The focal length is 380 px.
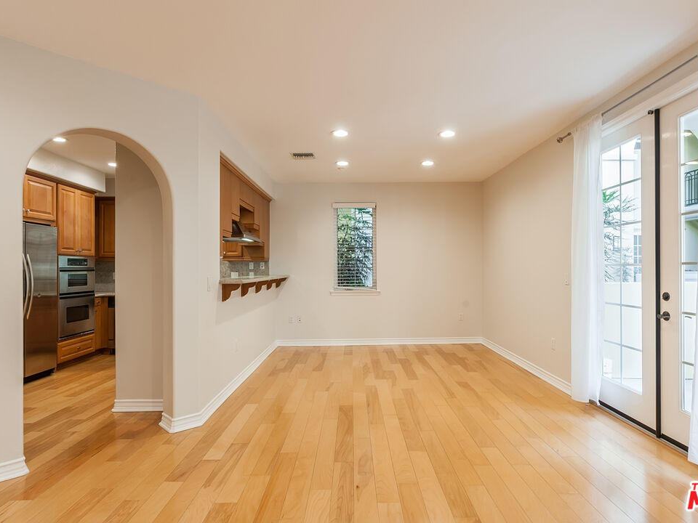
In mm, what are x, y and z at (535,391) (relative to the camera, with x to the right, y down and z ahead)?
(1880, 1315, 3827)

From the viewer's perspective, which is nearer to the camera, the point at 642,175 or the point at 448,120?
the point at 642,175

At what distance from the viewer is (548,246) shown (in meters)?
4.17

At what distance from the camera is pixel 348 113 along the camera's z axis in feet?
11.2

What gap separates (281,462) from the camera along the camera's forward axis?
2.46 m

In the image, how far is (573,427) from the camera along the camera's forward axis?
9.69 ft

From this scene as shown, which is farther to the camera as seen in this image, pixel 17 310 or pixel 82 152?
pixel 82 152

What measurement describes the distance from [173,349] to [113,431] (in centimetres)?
78

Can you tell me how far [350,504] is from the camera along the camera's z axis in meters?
2.00

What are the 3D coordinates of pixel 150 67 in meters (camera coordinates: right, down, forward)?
(-1.38, -1.34, 2.65)

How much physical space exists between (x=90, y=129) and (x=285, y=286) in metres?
3.90

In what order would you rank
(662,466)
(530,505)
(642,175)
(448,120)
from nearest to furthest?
(530,505) < (662,466) < (642,175) < (448,120)

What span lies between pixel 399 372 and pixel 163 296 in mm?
2749

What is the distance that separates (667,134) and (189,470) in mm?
3909

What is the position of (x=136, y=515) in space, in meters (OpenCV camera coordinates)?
(-1.07, 1.28, 1.92)

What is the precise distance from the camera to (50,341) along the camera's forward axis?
4.52m

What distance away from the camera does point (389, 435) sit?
2848 millimetres

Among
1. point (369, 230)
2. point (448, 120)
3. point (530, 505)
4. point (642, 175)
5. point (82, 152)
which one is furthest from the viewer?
point (369, 230)

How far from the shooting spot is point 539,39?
7.52 feet

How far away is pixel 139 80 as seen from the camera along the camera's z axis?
2806 mm

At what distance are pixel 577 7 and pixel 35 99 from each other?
125 inches

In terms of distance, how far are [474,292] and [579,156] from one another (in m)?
3.17

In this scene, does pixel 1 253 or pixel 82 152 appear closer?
pixel 1 253
